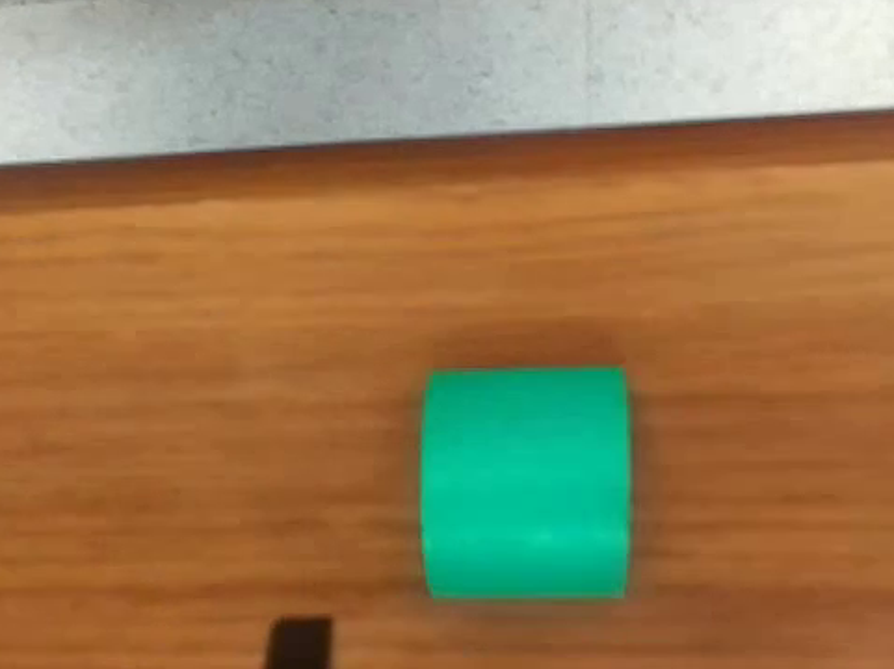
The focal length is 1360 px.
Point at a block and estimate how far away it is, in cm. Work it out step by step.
Location: (525, 484)
Edges: (526, 367), (526, 599)
Size in pixels = 599 - 367 = 232 px
Actual size: about 3.4 cm
Distance from the camera = focal length * actual size / size in pixels = 1360 * 3.4 / 232 = 19.9 cm
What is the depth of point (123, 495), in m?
0.220
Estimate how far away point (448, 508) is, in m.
0.193
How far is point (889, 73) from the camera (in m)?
0.894
